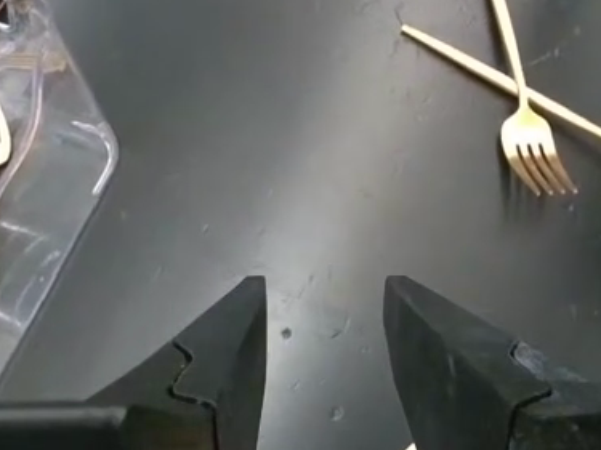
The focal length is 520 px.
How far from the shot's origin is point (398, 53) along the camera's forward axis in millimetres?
323

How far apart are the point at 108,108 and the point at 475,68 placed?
0.747ft

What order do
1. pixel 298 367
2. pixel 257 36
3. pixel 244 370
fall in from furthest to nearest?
1. pixel 257 36
2. pixel 298 367
3. pixel 244 370

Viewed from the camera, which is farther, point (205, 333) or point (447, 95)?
point (447, 95)

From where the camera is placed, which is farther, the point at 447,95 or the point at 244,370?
the point at 447,95

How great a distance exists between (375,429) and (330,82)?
0.20 meters

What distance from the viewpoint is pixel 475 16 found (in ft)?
1.08

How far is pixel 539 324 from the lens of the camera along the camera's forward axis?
0.26 meters

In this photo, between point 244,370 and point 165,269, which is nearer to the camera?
point 244,370

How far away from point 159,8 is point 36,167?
0.14 metres

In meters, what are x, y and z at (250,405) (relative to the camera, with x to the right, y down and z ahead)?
(-0.008, 0.029, 0.083)

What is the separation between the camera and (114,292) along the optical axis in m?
0.28

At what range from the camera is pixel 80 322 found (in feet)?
0.90

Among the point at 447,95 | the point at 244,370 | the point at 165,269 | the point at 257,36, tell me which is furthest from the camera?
the point at 257,36

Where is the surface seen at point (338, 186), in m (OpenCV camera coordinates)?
(0.021, -0.022, 0.294)

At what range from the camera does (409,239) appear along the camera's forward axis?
280 mm

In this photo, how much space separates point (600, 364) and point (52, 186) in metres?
0.31

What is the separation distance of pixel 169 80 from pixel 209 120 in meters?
0.04

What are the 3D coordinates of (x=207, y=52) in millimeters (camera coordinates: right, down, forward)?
(-61, -113, 333)

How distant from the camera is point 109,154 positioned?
30.7 cm

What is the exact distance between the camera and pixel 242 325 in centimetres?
8.0

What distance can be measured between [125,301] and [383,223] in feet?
0.48

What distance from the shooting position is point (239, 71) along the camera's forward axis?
32.6 centimetres
